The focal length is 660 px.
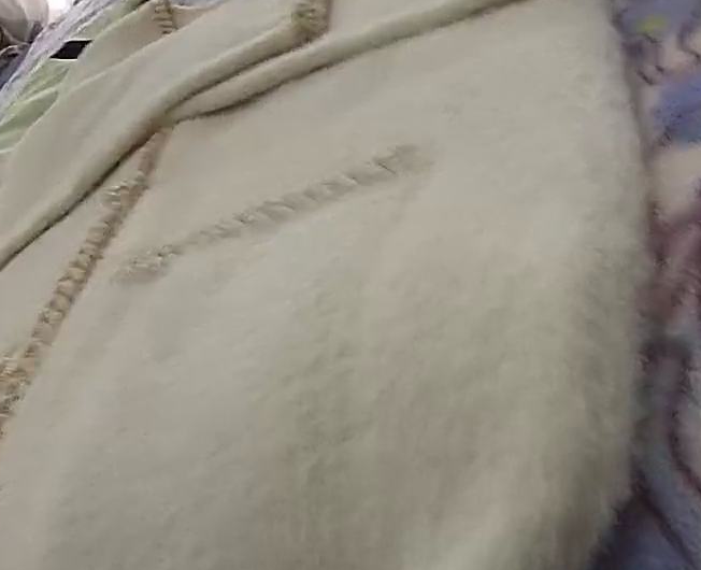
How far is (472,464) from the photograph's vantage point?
0.355 feet

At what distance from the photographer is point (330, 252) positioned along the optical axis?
185 millimetres

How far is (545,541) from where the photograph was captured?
0.092m

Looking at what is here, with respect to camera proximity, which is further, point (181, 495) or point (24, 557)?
point (24, 557)

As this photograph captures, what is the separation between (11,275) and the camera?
0.436 meters

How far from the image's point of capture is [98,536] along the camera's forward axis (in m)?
0.159

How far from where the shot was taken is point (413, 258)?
0.158m

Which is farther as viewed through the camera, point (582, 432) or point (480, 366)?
point (480, 366)

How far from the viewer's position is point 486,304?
0.423 ft

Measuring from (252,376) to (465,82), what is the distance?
13.7 centimetres

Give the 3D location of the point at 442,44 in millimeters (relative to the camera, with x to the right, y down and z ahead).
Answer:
(37, -109, 280)

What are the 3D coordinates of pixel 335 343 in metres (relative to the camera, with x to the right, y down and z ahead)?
(-0.003, 0.013, 0.151)

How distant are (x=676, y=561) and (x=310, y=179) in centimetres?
18.3

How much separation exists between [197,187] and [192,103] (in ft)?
0.355

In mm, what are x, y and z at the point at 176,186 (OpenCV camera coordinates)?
(-88, -53, 330)

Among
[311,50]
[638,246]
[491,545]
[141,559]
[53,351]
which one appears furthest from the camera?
[311,50]

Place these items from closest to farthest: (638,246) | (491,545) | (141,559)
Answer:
(491,545) < (638,246) < (141,559)

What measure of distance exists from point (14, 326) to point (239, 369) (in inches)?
8.23

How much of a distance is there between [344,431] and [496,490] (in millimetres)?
39

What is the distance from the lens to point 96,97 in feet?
1.725

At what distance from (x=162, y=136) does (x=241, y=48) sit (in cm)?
7.0

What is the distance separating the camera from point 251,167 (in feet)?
0.942

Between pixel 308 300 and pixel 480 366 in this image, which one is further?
pixel 308 300
